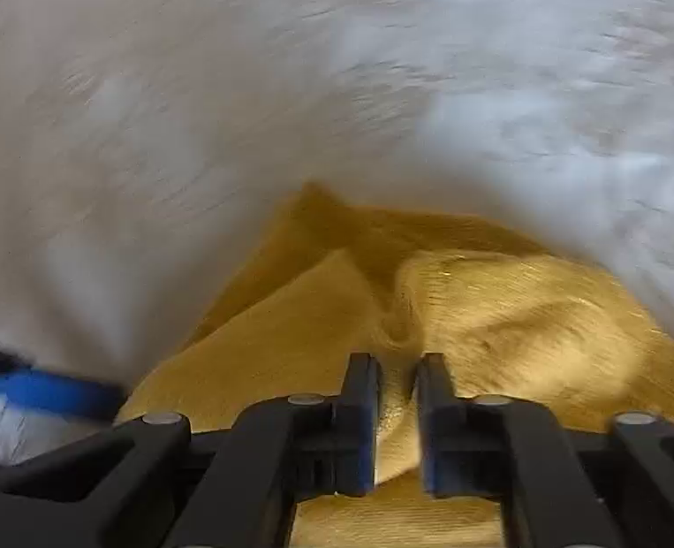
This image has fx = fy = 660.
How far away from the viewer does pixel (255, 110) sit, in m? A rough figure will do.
I'd estimate 0.29 m.
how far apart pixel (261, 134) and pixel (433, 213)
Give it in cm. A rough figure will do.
9 cm or so.
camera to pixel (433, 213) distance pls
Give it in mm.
I'd estimate 240 mm.
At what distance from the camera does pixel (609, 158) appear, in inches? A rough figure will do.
It's roughly 9 in from the lens.
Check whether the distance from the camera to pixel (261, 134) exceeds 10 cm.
Yes
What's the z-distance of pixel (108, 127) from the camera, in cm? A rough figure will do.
Close to 31 cm.
